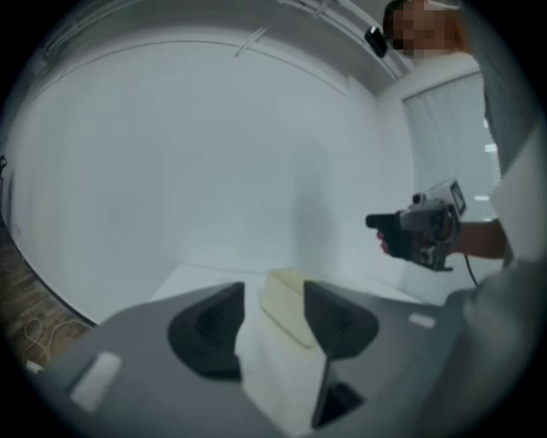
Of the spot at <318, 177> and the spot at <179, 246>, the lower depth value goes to the spot at <179, 246>.
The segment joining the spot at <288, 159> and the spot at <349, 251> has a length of 691mm.
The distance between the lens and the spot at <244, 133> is 522mm.
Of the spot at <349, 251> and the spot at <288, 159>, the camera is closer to the spot at <288, 159>.
